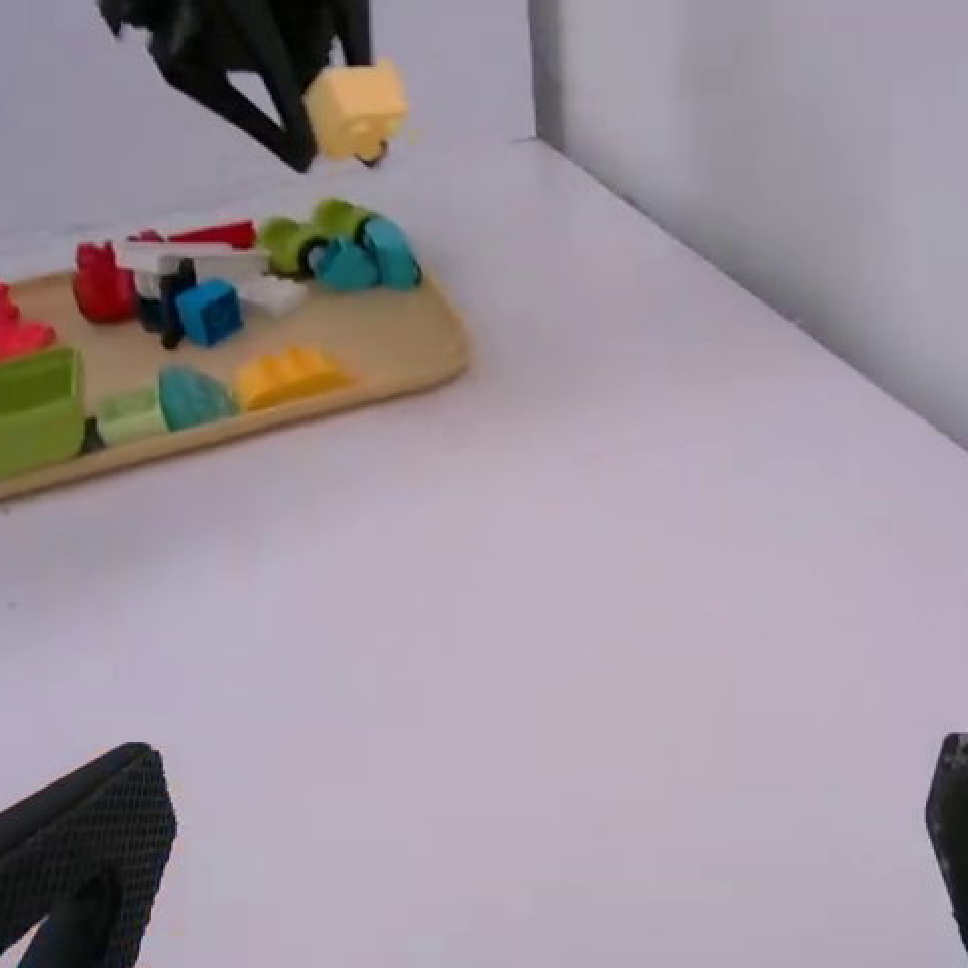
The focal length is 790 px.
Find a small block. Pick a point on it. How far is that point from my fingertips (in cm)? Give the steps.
Where the fingertips would meet: at (546, 783), depth ≈ 9.5 cm
Small block: at (132, 414), depth ≈ 41.2 cm
Ahead = object depth − fingertip depth = 41.2 − 9.5 = 31.7 cm
Right of the fingertips ≈ -21.5 cm
Down from the fingertips ≈ -7.6 cm
Distance = √(ahead² + right² + down²) = √(31.7² + (-21.5)² + (-7.6)²) = 39.0 cm
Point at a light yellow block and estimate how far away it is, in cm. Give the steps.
Pixel: (357, 105)
Opposite edges: (310, 124), (404, 100)
Apparent size = √((404 − 310)² + (124 − 100)²) = 97 px
Actual size ≈ 3.8 cm
Distance from the camera = focal length × actual size ÷ apparent size = 790 × 3.8 ÷ 97 = 30.9 cm
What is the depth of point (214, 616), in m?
0.338
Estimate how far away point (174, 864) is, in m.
0.256
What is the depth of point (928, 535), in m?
0.350
